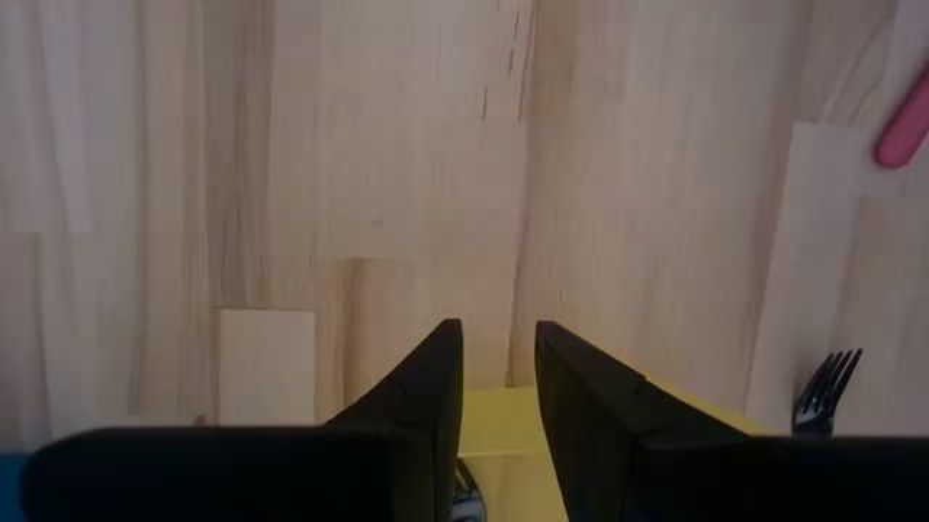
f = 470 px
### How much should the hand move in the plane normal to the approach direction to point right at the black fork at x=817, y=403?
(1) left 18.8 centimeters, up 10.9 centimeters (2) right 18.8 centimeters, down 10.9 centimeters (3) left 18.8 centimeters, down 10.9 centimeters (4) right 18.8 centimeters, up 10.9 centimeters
2

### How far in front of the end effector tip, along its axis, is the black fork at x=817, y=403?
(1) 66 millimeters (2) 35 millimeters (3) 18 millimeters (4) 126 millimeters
4

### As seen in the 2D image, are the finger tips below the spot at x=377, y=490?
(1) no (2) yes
1

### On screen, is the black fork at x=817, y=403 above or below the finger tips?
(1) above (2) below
2

